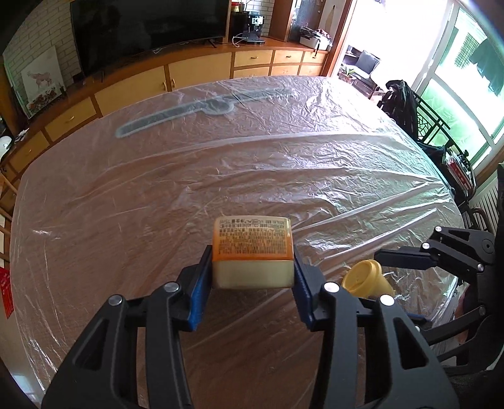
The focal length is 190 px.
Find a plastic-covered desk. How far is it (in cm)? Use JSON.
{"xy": [220, 157], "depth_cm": 18.0}
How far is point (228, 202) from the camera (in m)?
0.157
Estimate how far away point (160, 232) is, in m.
0.138
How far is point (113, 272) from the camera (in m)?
0.116
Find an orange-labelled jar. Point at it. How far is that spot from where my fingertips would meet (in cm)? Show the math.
Where the fingertips would meet: at (249, 256), depth ≈ 13.1 cm
Orange-labelled jar: at (252, 248), depth ≈ 8.8 cm
Ahead = object depth - fingertip depth = 8.8 - 13.1 = -4.3 cm
Right of the fingertips ≈ 0.1 cm
Down from the fingertips ≈ -1.5 cm
Distance = √(ahead² + right² + down²) = √((-4.3)² + 0.1² + (-1.5)²) = 4.6 cm
